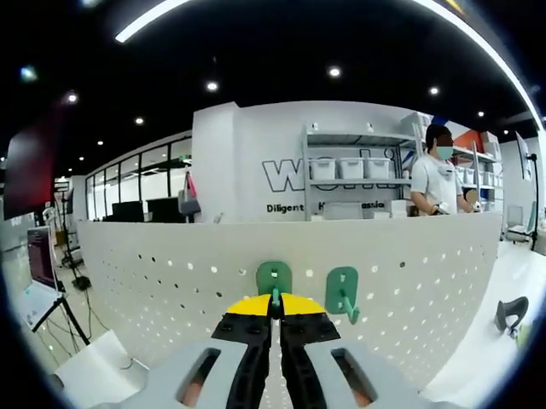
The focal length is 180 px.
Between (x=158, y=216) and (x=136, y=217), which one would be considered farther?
(x=158, y=216)

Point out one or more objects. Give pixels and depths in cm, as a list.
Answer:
- white perforated plate (153, 273): 15.4 cm

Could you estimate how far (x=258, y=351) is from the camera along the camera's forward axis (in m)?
0.052

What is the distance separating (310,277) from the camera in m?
0.127

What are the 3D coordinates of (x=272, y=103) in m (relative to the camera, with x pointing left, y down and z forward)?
(0.050, -1.681, 2.461)

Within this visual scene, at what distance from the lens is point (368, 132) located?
1.800 m

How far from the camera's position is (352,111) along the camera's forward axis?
2.297m

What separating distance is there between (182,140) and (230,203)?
208.1cm

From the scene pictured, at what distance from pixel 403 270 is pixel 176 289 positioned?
0.212 m

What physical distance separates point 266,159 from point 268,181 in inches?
12.94

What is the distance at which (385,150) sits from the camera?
228.6 centimetres

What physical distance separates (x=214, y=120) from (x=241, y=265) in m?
2.760

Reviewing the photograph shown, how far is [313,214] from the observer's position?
8.093 feet

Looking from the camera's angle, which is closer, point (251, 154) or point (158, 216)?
point (251, 154)

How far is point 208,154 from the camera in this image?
238.6 cm

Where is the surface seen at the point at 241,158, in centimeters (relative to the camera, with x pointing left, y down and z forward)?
(50.9, -78.1, 259.6)

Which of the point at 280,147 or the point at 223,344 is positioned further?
the point at 280,147

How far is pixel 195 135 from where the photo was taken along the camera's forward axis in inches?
94.50
